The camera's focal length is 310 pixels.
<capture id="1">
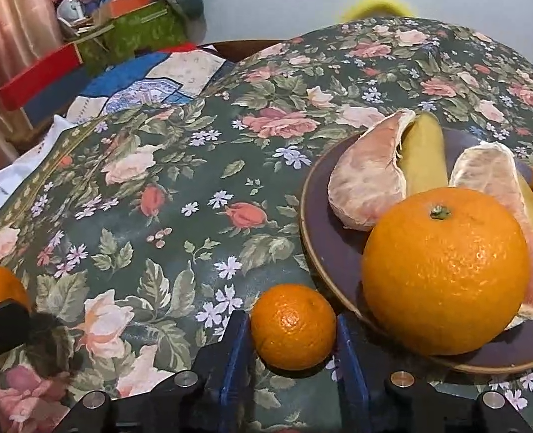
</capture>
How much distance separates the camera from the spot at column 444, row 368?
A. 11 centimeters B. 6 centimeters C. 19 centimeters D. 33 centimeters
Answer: A
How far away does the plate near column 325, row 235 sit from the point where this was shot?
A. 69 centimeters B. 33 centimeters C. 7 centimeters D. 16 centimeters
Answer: D
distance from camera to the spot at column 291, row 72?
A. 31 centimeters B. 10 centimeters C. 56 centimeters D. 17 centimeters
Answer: A
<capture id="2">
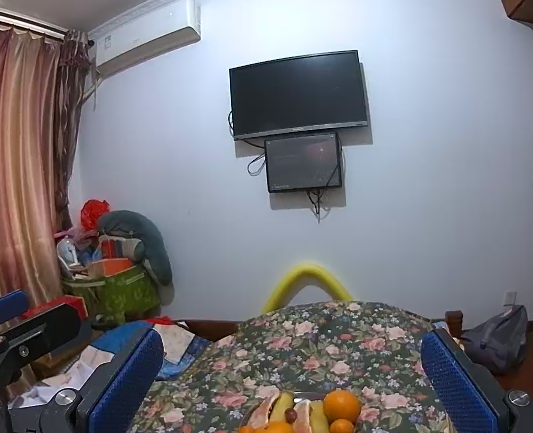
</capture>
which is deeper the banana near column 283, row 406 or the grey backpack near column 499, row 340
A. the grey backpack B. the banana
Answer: A
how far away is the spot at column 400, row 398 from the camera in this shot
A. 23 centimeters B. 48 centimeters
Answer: B
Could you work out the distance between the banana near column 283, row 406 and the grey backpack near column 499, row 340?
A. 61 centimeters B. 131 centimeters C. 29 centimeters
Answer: B
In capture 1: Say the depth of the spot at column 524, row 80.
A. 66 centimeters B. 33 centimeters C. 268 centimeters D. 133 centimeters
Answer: B
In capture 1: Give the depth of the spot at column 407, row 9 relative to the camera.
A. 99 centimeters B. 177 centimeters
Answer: A
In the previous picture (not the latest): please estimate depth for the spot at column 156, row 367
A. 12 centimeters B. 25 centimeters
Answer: A
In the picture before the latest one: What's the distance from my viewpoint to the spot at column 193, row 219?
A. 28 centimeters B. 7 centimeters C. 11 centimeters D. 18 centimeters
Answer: D
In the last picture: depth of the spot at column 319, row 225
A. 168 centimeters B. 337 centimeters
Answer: A
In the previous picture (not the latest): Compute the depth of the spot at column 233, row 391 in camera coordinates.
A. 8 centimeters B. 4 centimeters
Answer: A
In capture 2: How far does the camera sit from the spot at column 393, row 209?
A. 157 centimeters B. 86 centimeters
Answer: A
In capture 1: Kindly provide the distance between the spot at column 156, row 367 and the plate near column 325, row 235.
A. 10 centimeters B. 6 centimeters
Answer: A
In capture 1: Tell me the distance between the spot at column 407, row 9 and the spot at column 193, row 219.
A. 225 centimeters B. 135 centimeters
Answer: B
